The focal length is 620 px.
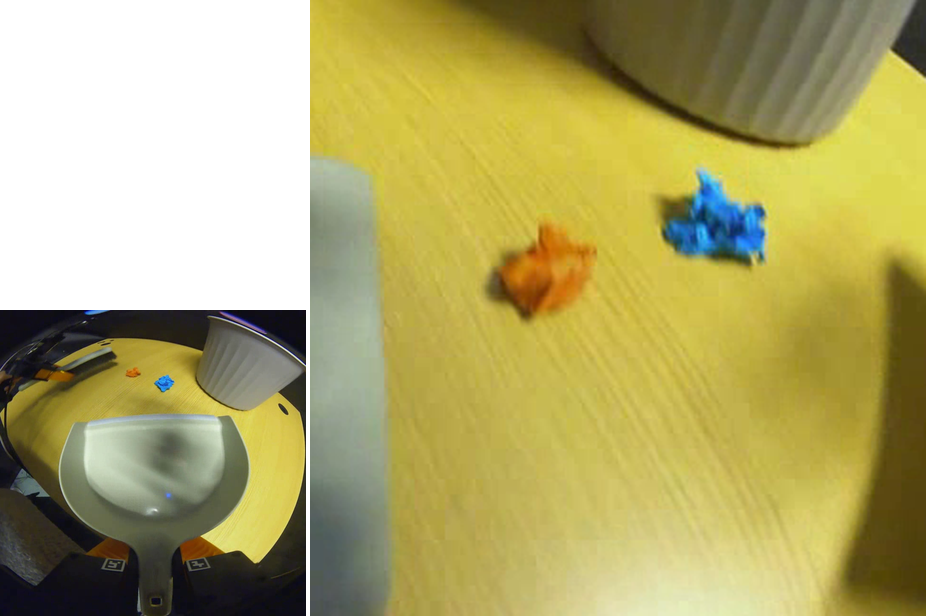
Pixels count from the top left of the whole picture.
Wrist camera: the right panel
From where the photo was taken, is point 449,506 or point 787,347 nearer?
point 449,506

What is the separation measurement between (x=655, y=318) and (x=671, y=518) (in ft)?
0.286

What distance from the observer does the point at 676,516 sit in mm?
211

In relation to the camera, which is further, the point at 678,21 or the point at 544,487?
the point at 678,21

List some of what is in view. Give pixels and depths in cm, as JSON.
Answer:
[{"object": "orange scrap", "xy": [544, 270], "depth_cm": 23.2}]

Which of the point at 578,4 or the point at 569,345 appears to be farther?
the point at 578,4

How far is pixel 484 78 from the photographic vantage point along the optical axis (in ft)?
1.001

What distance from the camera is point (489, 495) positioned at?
0.190 meters

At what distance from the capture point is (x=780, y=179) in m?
0.340

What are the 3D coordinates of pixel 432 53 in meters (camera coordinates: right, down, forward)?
(-0.088, -0.163, 0.308)

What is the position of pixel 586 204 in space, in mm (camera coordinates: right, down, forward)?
(-12, -51, 272)

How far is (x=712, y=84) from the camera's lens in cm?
32.2

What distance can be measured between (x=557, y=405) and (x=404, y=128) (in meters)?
0.163

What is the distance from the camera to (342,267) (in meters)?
0.121

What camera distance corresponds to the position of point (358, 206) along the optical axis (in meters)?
0.133

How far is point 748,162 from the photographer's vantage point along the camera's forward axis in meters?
0.337

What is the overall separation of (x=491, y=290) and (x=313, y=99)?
0.150 metres

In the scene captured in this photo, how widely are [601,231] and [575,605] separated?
0.168m
